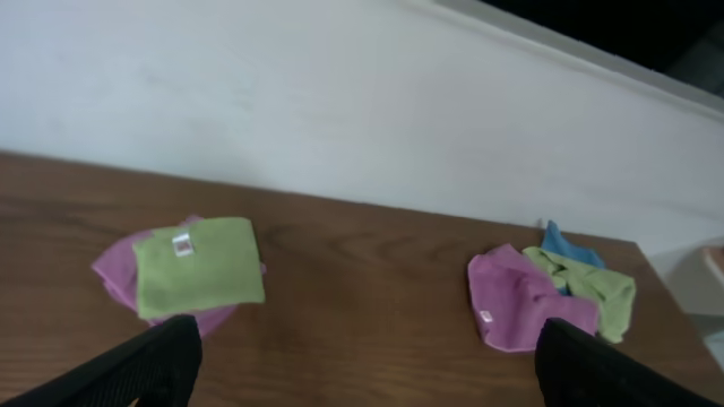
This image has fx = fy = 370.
Input: Let me know whether the smaller purple cloth seen at x=114, y=271 is farther from the camera than 300 mm. Write 1 for yes and 0 for no.
Output: 1
Input: Let me know whether the spot at pixel x=382, y=107 is farther from the camera than 1000 mm. Write 1 for yes and 0 for no.
Output: 0
Input: Let me know whether the spot at pixel x=645, y=349 is farther from the camera than 460 mm. Write 1 for yes and 0 for no.
Output: 1
